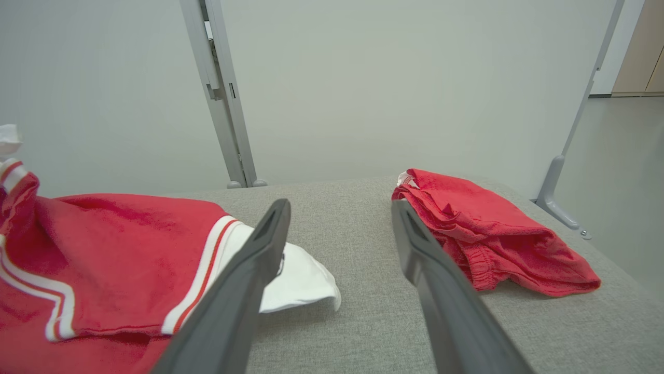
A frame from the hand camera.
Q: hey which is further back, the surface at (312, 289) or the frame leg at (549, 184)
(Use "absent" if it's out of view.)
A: frame leg at (549, 184)
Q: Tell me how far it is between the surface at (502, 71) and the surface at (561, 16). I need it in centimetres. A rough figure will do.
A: 18
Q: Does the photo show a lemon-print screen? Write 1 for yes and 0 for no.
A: 0
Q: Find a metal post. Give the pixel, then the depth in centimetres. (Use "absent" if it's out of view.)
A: (219, 99), 63 cm
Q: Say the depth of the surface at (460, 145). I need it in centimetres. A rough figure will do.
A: 74
